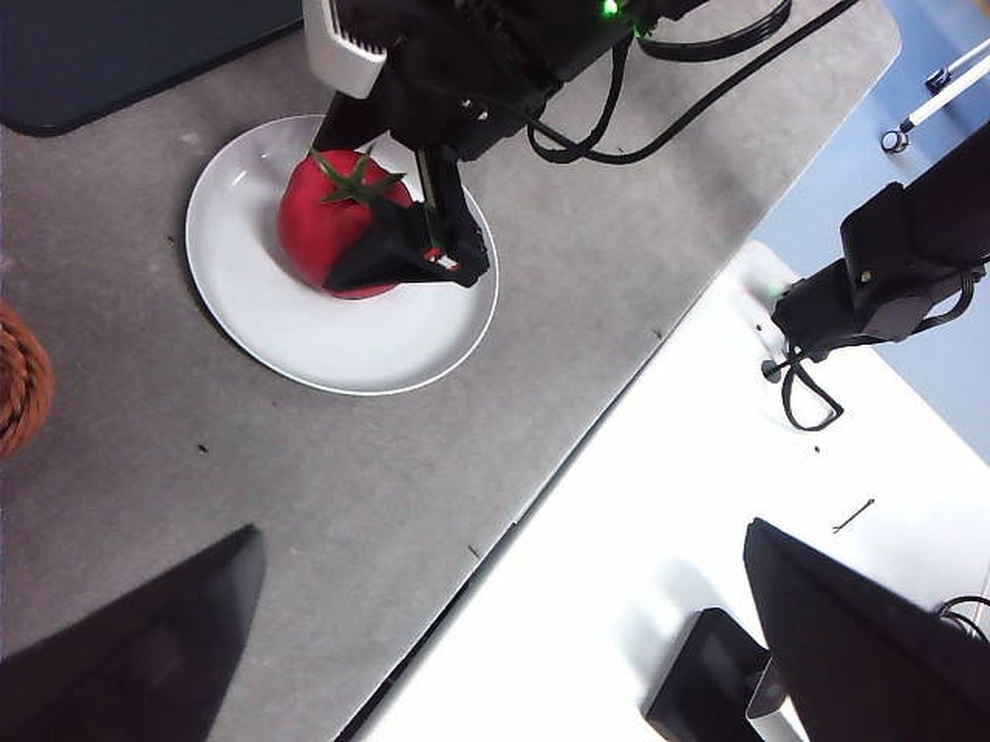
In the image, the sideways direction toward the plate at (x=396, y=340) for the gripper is left.
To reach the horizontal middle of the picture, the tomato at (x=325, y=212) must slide right.
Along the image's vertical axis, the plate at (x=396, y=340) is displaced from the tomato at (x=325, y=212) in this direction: down.
